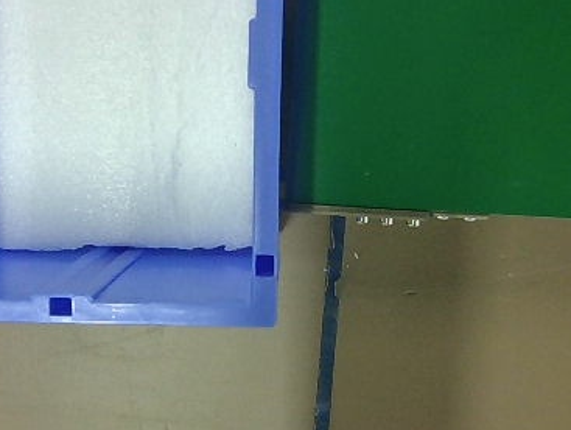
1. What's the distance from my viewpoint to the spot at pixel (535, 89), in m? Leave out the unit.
0.395
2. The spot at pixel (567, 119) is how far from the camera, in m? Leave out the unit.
0.395
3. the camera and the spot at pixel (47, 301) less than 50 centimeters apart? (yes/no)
yes
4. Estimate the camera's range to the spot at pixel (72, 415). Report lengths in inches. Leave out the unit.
18.7
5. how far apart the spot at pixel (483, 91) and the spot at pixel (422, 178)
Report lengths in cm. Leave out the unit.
5.7
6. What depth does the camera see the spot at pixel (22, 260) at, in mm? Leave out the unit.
401
